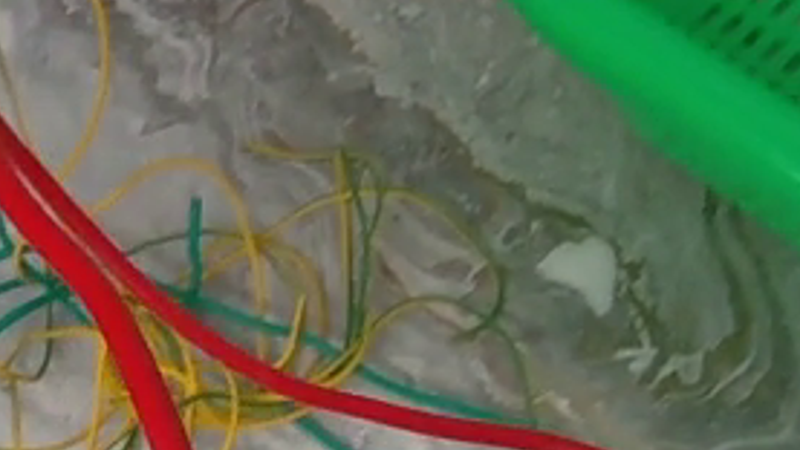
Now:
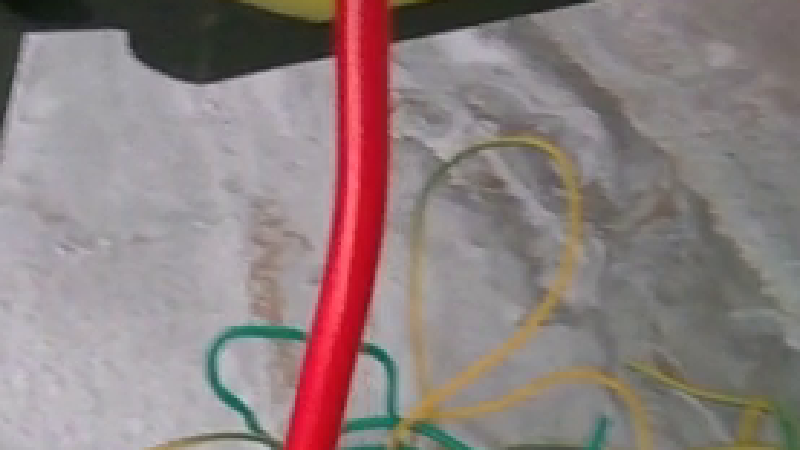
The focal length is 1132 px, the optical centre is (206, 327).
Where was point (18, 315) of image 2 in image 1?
out of view
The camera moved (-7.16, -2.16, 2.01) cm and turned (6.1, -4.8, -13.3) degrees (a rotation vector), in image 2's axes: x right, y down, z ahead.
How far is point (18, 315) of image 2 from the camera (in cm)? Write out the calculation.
Same point in image 1: out of view, so can't triangulate
Depth ≈ 37.1 cm
